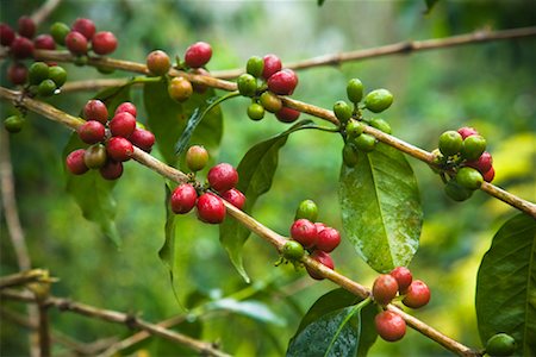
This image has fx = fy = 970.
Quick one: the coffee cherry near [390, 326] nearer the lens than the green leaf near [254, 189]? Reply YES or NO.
YES.
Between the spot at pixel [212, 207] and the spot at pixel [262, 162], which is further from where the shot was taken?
spot at pixel [262, 162]
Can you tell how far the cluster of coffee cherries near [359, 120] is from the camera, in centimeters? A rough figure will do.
47
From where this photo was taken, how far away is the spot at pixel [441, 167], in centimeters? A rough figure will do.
45
